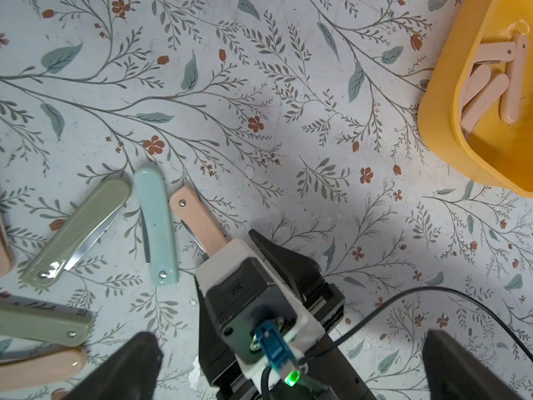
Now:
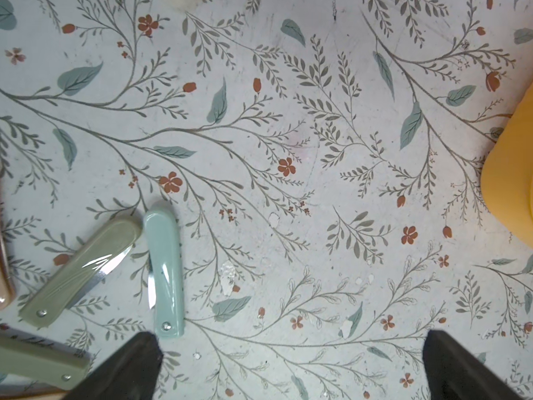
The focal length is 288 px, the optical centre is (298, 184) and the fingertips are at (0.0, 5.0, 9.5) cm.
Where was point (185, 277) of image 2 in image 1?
[175, 230]
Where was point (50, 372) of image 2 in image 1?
[55, 331]
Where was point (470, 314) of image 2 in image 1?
[425, 239]
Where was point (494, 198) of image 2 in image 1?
[430, 137]
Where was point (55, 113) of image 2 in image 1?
[41, 90]
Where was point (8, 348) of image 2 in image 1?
[12, 311]
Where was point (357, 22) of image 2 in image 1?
out of view
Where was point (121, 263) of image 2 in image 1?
[114, 222]
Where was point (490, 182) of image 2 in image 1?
[424, 124]
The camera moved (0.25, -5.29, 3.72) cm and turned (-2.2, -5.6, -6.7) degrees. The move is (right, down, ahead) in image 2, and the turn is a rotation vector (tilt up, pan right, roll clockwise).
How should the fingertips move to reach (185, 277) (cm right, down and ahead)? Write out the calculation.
Match in image 1: (175, 230)
Lens distortion: small
Without the rotation = (175, 230) rotated by (2.2, 5.6, 6.7) degrees = (204, 205)
Shift in y = 205 - 277 = -72 px
Pixels from centre = 205 - 184 = 21 px
Depth = (focal length * move down - pixels from centre * move ahead) / shift = (288 * (-5.29) - 21 * 3.72) / (-72) = (-1523.52 - 78.12) / (-72) = -1601.64 / (-72) = 22.2 cm
Right of the camera ~ -8.7 cm
Down from the camera ~ 6.7 cm
Offset = (right, down, depth) - fingertips = (-8.7, 6.7, 22.2) - (0.0, 5.0, 9.5) = (-8.7, 1.7, 12.7) cm
Between the fingers? no
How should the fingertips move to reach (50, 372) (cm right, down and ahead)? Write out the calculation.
Match in image 1: (55, 331)
Lens distortion: small
Without the rotation = (55, 331) rotated by (2.2, 5.6, 6.7) degrees = (90, 282)
Shift in y = 282 - 372 = -90 px
Pixels from centre = 282 - 184 = 98 px
Depth = (focal length * move down - pixels from centre * move ahead) / shift = (288 * (-5.29) - 98 * 3.72) / (-90) = (-1523.52 - 364.56) / (-90) = -1888.08 / (-90) = 21.0 cm
Right of the camera ~ -18.2 cm
Down from the camera ~ 13.0 cm
Offset = (right, down, depth) - fingertips = (-18.2, 13.0, 21.0) - (0.0, 5.0, 9.5) = (-18.2, 8.0, 11.5) cm
Between the fingers? no
